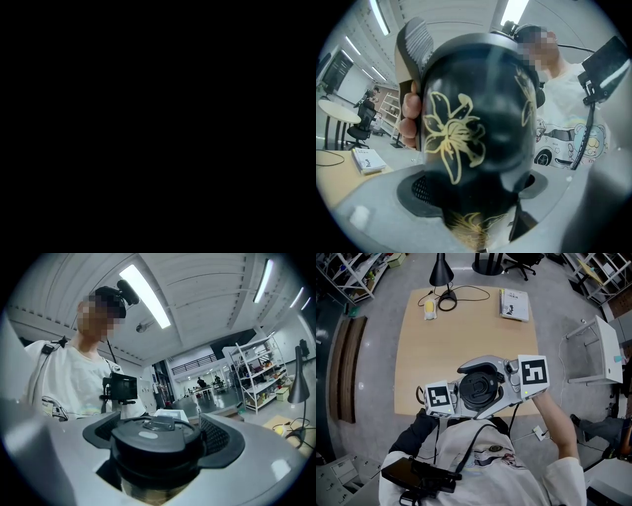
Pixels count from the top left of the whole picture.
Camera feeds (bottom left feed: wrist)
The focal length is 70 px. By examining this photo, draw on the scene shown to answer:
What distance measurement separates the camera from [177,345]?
248.2 cm

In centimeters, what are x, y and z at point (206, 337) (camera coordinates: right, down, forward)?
(153.7, -132.2, 207.1)

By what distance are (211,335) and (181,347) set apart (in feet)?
3.61

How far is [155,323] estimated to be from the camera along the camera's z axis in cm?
146.3

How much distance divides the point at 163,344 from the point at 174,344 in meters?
0.39

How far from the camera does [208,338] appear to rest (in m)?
2.06

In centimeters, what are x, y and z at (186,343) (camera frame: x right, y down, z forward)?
(91.0, -117.7, 234.3)

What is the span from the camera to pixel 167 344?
2.36 m

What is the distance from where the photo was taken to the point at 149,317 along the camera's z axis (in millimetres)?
1304

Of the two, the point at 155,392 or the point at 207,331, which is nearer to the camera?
the point at 207,331

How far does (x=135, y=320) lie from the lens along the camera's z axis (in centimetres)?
128.3

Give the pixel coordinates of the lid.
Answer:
[157,438]

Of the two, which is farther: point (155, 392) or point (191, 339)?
point (155, 392)

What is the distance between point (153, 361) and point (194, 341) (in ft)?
5.45

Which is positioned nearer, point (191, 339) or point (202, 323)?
point (202, 323)

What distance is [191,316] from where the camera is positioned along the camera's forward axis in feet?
4.67

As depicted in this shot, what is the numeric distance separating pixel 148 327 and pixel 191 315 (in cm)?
107.9

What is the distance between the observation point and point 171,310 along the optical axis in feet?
3.46
